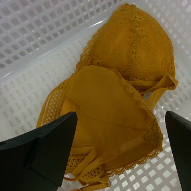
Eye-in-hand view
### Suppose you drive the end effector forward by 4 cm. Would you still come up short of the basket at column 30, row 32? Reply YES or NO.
YES

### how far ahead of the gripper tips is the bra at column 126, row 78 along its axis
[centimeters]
6.7 cm

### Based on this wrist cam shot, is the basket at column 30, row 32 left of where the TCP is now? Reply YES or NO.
YES

